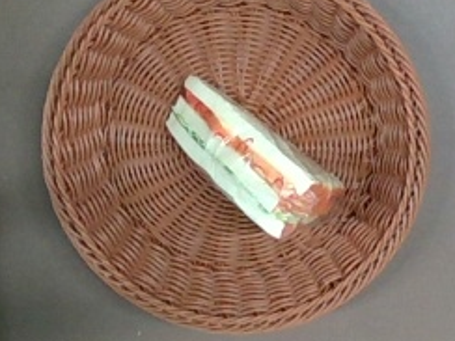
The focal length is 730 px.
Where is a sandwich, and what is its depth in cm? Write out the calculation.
Location: (252, 155)
Endpoints: (221, 192), (268, 129)
Apparent size = √((268 − 221)² + (192 − 129)²) = 79 px
Real size ≈ 5.8 cm
Depth = focal length × real size ÷ apparent size = 730 × 5.8 ÷ 79 = 53.6 cm
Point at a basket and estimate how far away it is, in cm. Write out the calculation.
Location: (116, 211)
Endpoints: (45, 97), (423, 185)
Apparent size = √((423 − 45)² + (185 − 97)²) = 388 px
Real size ≈ 29.1 cm
Depth = focal length × real size ÷ apparent size = 730 × 29.1 ÷ 388 = 54.8 cm
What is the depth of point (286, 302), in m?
0.578
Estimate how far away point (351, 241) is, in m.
0.588
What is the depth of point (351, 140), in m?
0.594
